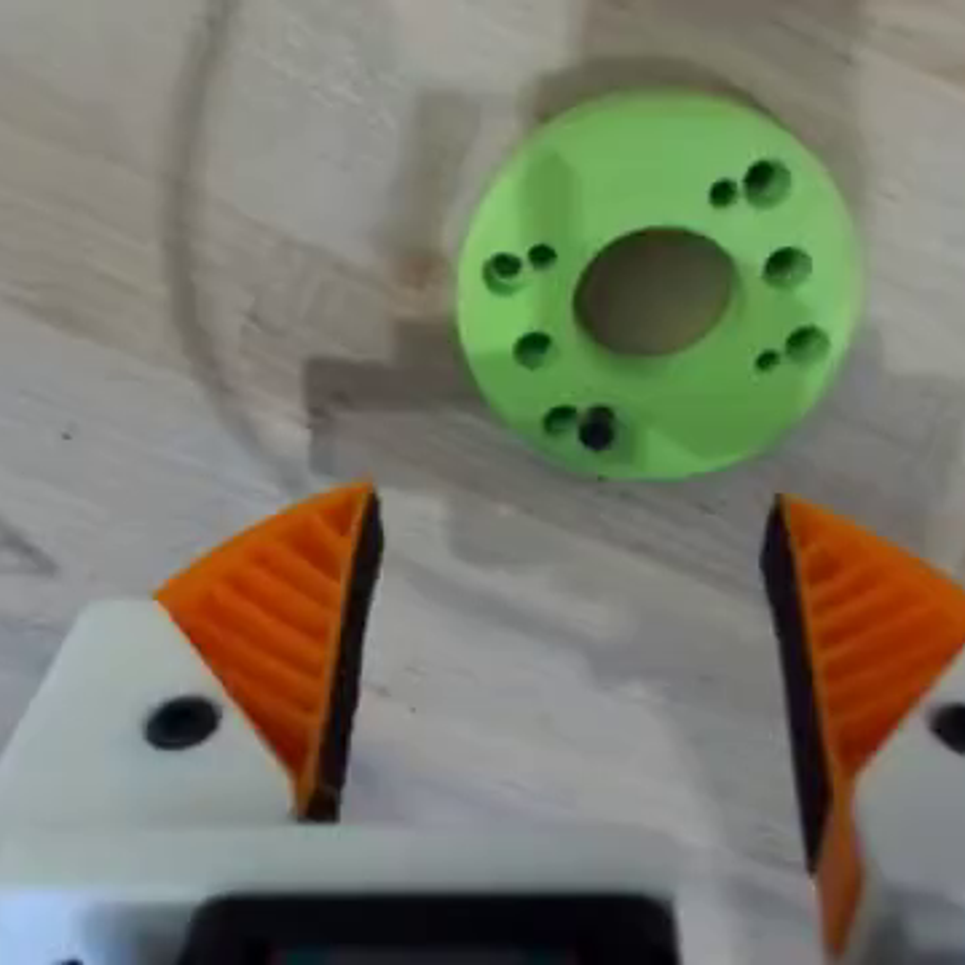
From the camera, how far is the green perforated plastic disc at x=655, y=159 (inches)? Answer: 7.9 inches
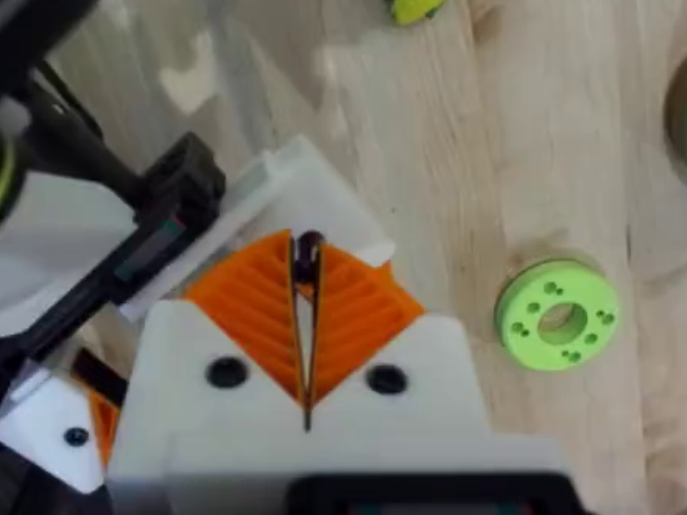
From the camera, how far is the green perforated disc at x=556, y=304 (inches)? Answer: 17.4 inches
